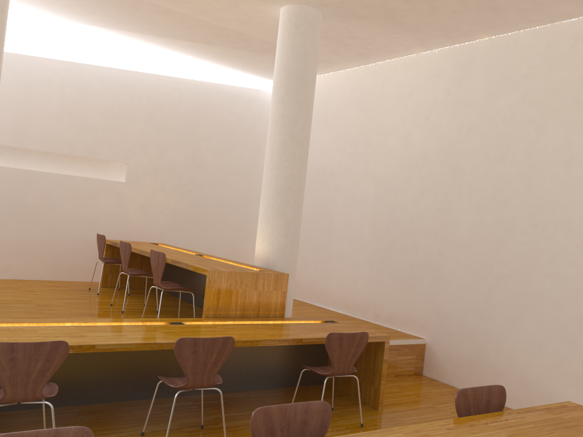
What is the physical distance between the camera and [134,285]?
740 centimetres

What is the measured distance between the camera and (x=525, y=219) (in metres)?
5.03

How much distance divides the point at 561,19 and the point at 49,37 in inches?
237

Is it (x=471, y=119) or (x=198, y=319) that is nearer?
(x=198, y=319)

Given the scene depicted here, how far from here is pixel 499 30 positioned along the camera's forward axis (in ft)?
17.5

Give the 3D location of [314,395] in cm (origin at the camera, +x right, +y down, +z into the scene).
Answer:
(20, 150, 479)

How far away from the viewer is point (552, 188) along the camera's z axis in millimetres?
4843

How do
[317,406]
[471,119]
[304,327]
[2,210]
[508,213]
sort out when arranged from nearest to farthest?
[317,406], [304,327], [508,213], [471,119], [2,210]

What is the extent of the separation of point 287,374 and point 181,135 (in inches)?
175

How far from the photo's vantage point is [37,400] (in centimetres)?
295

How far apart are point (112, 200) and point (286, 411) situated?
19.8 feet

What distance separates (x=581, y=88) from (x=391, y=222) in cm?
249

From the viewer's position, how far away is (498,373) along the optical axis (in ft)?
16.8

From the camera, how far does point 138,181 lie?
25.9ft

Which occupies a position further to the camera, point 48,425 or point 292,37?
point 292,37

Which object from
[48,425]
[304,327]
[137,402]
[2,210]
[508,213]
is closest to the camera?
[48,425]

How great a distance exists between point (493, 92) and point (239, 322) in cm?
328

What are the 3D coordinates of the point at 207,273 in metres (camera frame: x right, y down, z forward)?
(-0.67, 0.44, 4.57)

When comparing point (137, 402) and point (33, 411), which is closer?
point (33, 411)

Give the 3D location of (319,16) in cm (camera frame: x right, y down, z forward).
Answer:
(28, -199, 553)

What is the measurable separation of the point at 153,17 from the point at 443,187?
376 centimetres

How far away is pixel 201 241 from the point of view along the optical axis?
843 centimetres

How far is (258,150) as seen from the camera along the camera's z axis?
8.88 metres
